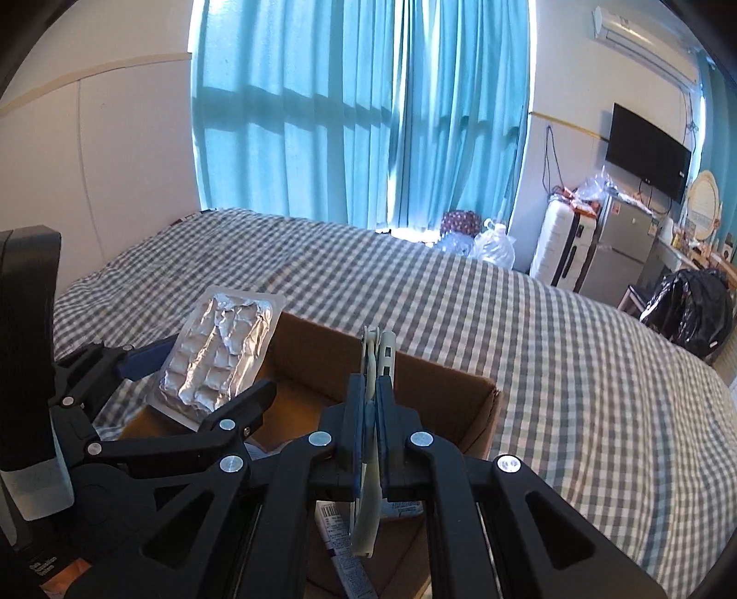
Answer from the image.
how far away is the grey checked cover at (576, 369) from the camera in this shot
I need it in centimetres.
about 27.8 centimetres
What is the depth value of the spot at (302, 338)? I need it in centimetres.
about 23.1 centimetres
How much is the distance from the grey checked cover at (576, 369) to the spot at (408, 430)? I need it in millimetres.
about 316 millimetres
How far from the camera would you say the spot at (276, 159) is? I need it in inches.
about 37.9 inches
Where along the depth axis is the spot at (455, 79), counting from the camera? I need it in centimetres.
about 145.1 centimetres
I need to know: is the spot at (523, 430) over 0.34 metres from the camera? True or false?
false
